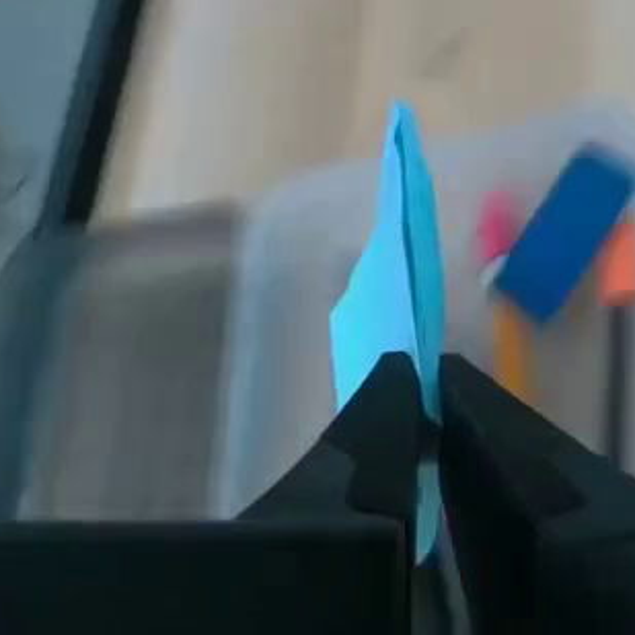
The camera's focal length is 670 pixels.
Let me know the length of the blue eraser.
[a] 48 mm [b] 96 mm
[a]
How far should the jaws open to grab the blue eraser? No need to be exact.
20 mm
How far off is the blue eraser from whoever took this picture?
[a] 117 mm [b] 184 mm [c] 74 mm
[b]
